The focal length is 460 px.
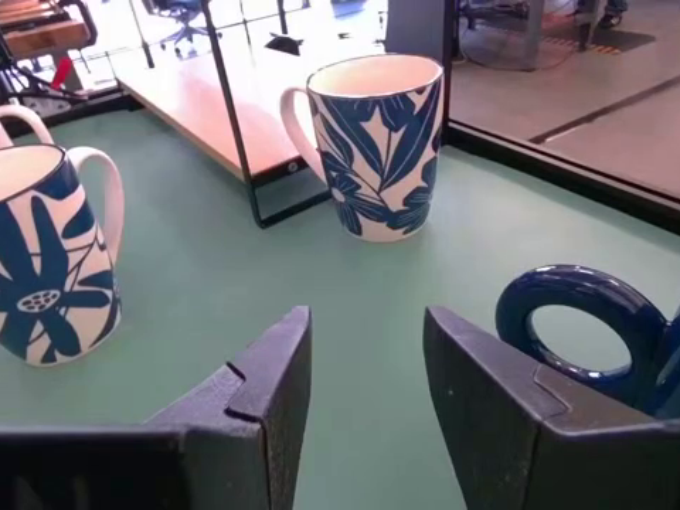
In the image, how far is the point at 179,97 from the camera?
51.3 centimetres

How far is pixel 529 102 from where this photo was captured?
2.722 metres

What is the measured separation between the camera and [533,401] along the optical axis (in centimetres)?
6.5

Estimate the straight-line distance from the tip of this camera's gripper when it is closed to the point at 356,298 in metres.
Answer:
0.178

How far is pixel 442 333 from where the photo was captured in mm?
92

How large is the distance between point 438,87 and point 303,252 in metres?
0.143

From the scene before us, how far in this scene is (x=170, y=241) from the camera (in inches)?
14.34

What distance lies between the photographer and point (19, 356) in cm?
26.3

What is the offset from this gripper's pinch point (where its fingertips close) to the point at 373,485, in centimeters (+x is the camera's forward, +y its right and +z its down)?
(8.3, 0.4, 7.8)

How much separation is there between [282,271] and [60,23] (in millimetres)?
1359

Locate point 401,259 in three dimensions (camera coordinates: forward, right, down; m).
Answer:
(0.315, 0.042, 0.003)

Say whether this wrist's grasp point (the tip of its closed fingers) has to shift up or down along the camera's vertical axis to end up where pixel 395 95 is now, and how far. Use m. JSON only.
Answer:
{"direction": "up", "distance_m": 0.106}

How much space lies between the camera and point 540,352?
7.80 inches

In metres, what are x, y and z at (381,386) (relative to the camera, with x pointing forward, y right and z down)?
(0.233, 0.021, 0.066)

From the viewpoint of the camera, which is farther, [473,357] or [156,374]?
[156,374]

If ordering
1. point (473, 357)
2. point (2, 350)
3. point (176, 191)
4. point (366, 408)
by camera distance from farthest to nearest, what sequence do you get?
point (176, 191) → point (2, 350) → point (366, 408) → point (473, 357)

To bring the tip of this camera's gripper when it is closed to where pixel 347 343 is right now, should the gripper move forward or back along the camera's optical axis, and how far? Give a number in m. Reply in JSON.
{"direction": "forward", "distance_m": 0.149}

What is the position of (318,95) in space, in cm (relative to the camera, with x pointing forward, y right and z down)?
(26.9, -1.3, -9.3)

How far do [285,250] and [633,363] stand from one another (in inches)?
9.23

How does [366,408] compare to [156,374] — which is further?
[156,374]

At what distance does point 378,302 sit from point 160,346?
5.24 inches

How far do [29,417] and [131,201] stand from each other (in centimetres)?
23.4

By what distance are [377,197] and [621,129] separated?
2643 mm

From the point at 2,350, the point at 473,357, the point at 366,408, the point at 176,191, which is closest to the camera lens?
the point at 473,357

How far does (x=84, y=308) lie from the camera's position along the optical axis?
0.255m

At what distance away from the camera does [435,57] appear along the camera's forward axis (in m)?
0.389

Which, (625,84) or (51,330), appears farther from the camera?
(625,84)
